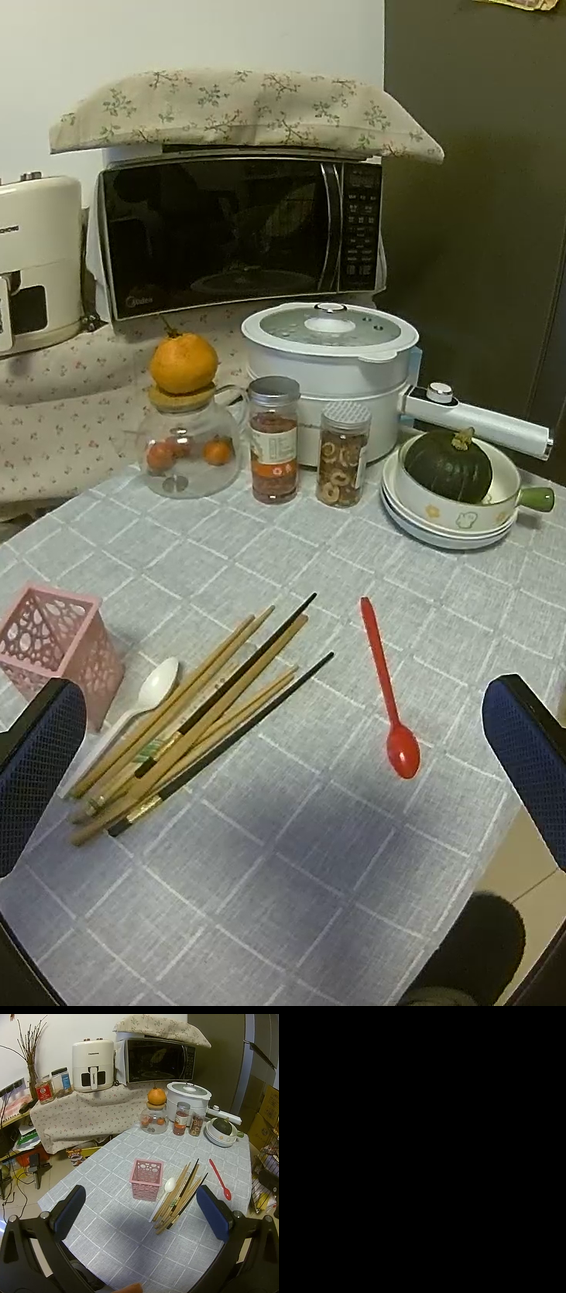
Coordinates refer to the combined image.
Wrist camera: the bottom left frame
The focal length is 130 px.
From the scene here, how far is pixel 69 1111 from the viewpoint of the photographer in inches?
24.29

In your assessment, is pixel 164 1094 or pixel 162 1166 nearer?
pixel 162 1166

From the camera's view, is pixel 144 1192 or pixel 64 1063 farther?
pixel 64 1063

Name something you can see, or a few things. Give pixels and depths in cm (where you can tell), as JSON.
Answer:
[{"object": "white cooker", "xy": [188, 1100], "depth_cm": 52.3}, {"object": "red spoon", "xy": [220, 1179], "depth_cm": 41.0}, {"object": "black microwave", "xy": [159, 1061], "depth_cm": 57.8}, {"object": "glass jar", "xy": [154, 1121]}, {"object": "white spoon", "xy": [170, 1185], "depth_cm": 39.5}, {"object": "pink holder", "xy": [146, 1179]}]

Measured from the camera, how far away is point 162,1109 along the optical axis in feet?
1.791

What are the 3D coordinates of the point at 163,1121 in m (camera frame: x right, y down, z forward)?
(0.106, -0.143, 0.565)

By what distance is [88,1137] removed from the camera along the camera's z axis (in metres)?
0.738

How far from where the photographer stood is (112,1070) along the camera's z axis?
0.619 meters

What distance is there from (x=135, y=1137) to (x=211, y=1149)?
0.343 metres

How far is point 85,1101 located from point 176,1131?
0.490 meters

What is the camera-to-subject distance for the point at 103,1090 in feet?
2.096

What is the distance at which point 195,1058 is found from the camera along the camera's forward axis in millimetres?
769

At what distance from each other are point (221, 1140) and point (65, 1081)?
32.14 inches

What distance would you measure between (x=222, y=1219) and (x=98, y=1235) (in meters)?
0.327

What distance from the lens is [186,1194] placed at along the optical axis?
1.225 feet

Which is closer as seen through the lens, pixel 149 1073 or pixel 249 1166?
pixel 249 1166

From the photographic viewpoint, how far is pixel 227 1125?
483 mm

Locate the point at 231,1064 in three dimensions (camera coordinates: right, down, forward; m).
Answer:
(0.587, -0.560, 0.538)
